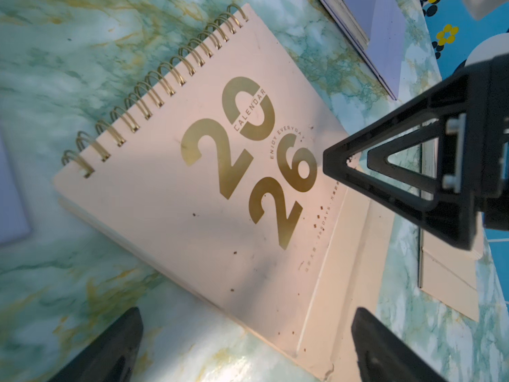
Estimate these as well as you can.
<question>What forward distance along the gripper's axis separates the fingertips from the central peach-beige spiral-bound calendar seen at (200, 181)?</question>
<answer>Approx. 1.8 in</answer>
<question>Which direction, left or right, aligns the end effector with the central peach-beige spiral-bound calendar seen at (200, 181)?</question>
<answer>Left</answer>
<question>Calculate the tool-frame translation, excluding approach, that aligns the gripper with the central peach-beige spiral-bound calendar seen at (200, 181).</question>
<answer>Left: 0.9 in, up: 1.5 in</answer>
